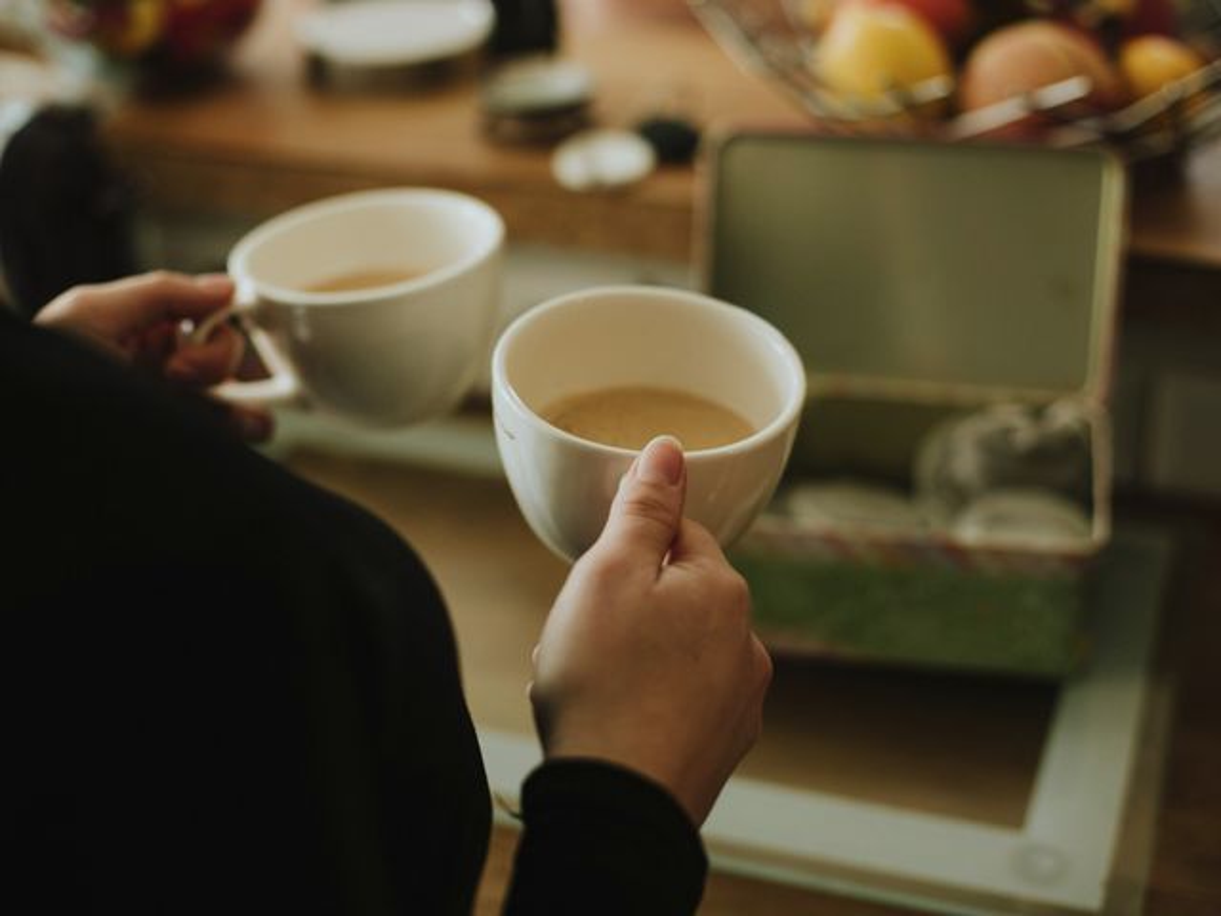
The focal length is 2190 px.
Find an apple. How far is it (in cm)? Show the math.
Pixel: (1036, 65)
Opposite edges: (964, 65), (1111, 65)
Size in the image = 1111 − 964 = 147 px
Real size ≈ 7.3 cm
Depth = focal length × real size / size in the image = 2190 × 7.3 / 147 = 108.8 cm
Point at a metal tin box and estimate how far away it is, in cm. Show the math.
Pixel: (912, 357)
Opposite edges: (909, 144), (939, 666)
Size in the image = √((939 − 909)² + (666 − 144)²) = 523 px
Real size ≈ 27.0 cm
Depth = focal length × real size / size in the image = 2190 × 27.0 / 523 = 113.1 cm
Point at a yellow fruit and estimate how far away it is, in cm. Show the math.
Pixel: (1157, 63)
Opposite edges: (1120, 69), (1202, 58)
Size in the image = √((1202 − 1120)² + (69 − 58)²) = 83 px
Real size ≈ 4.1 cm
Depth = focal length × real size / size in the image = 2190 × 4.1 / 83 = 108.2 cm
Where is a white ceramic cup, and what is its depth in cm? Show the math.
Pixel: (641, 359)
Opposite edges: (496, 416), (802, 390)
Size in the image = √((802 − 496)² + (416 − 390)²) = 307 px
Real size ≈ 11.6 cm
Depth = focal length × real size / size in the image = 2190 × 11.6 / 307 = 82.7 cm
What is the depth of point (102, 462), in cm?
62.1
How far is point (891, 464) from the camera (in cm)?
115.7
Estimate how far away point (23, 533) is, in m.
0.621
